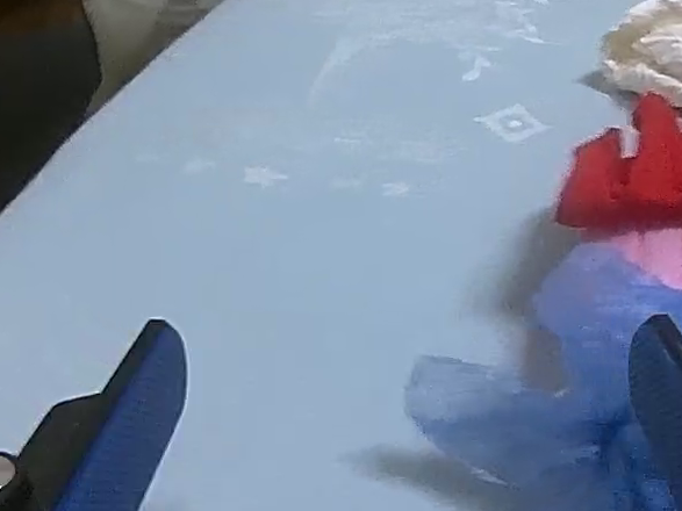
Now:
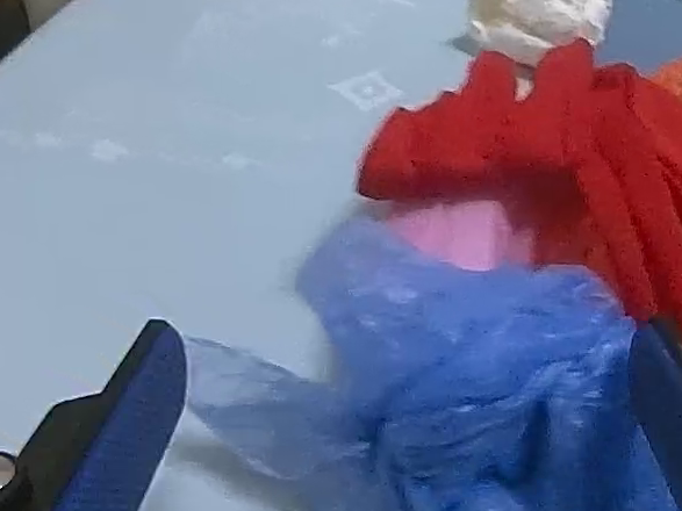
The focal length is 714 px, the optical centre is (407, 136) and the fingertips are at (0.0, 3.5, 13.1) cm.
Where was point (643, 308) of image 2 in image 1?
out of view
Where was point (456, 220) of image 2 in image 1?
[651, 244]
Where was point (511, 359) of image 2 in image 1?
out of view
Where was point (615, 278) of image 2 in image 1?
out of view
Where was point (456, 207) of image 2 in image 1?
[649, 233]
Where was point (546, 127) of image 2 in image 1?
out of view
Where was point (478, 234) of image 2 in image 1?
[672, 256]
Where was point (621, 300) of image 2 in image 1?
out of view
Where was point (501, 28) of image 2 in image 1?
[634, 67]
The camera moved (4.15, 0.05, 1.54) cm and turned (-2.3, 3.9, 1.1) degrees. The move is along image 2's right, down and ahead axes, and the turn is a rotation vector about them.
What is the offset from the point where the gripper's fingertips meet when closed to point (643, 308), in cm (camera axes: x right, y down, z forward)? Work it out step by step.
In image 1: out of view, so can't triangulate
Estimated depth: about 13.7 cm
Right of the camera: about 4.8 cm
Down from the camera: about 3.5 cm
Offset = (right, down, depth) - fingertips = (4.8, 3.5, 13.7) - (0.0, 3.5, 13.1) = (4.8, 0.0, 0.6) cm
Would closing now pinch that exact spot? maybe
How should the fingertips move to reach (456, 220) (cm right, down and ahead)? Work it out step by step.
In image 1: (651, 244)
Lens distortion: too large to triangulate
Estimated depth: about 17.1 cm
Right of the camera = (x - centre x) * depth / focal length = (456 - 407) * 17.1 / 714 = 1.2 cm
Down from the camera = (y - centre y) * depth / focal length = (220 - 136) * 17.1 / 714 = 2.0 cm
Offset = (right, down, depth) - fingertips = (1.2, 2.0, 17.1) - (0.0, 3.5, 13.1) = (1.2, -1.5, 4.0) cm
Would closing now pinch that exact spot? no
